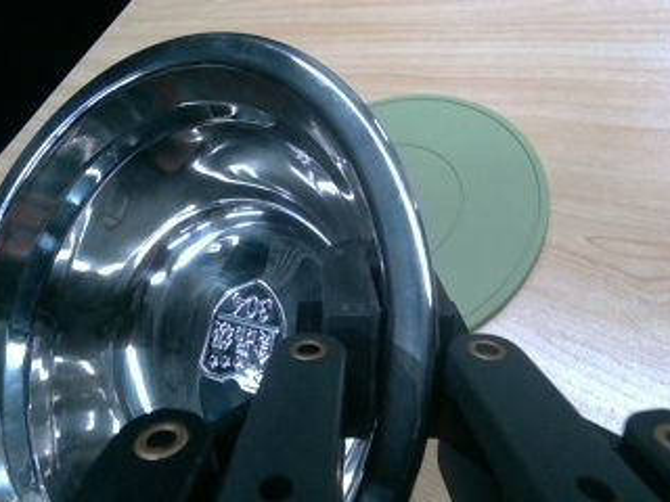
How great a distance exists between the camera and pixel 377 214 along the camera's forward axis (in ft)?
0.277

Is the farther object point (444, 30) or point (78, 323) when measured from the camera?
point (444, 30)

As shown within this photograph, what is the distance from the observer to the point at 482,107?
24.8cm

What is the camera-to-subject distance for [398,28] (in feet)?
1.033

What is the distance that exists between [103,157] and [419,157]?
0.156 meters

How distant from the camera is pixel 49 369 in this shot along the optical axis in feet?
0.546

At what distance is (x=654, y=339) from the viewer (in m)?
0.171

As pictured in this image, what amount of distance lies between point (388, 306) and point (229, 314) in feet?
0.321

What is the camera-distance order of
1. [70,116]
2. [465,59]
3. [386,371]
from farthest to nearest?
[465,59] → [70,116] → [386,371]

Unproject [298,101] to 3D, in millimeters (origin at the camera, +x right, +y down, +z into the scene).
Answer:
(-8, -33, 101)

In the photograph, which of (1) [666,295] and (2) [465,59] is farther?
(2) [465,59]

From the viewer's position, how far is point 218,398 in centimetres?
15.9

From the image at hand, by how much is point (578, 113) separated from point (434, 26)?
0.402 ft

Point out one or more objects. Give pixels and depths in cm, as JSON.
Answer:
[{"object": "round green mat", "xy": [472, 210], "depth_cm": 22.1}, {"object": "shiny steel bowl", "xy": [179, 260], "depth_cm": 17.6}]

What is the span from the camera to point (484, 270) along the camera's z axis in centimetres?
20.4

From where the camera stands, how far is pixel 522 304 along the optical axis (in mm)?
195

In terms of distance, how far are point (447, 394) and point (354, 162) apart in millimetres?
45

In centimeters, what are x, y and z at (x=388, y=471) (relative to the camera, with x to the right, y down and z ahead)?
(0.9, 3.6, 7.3)
